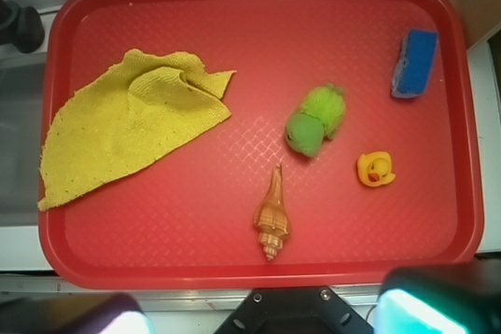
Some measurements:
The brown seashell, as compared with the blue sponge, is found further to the left in the image.
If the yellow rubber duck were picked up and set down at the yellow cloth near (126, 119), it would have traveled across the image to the left.
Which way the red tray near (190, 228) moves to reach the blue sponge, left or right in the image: right.
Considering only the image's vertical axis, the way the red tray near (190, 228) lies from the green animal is down.
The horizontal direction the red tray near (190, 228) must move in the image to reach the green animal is right.
